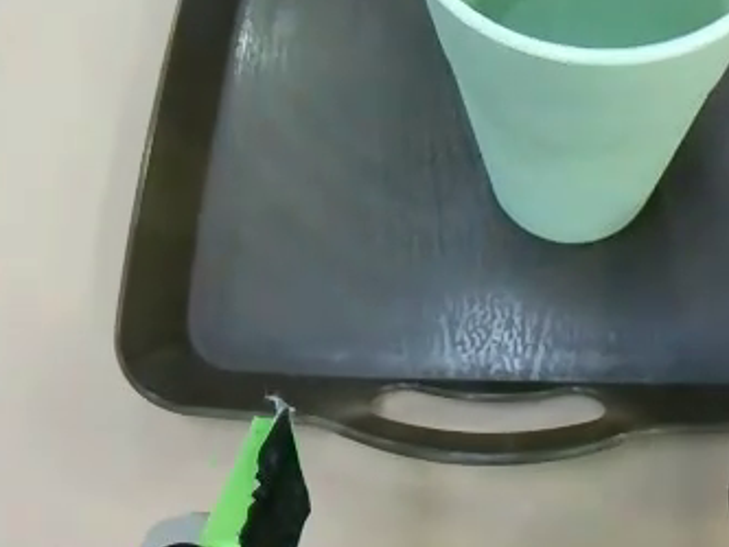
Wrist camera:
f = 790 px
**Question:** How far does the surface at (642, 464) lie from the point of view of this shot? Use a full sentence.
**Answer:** The distance between the camera and the surface at (642, 464) comes out to 271 millimetres.

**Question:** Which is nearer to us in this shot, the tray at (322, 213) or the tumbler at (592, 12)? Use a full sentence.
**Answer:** Between the tray at (322, 213) and the tumbler at (592, 12), the lens is nearest to the tumbler.

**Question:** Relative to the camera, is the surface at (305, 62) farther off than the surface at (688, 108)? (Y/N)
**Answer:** Y

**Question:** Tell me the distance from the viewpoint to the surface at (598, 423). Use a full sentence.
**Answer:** From the viewpoint of this photo, the surface at (598, 423) is 268 millimetres away.

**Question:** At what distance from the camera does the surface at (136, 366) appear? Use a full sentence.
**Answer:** Measured from the camera, the surface at (136, 366) is 302 millimetres away.

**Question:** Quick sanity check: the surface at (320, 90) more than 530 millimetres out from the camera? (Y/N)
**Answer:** N

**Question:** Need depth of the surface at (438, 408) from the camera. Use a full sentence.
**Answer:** Looking through the camera, the surface at (438, 408) is about 292 millimetres away.

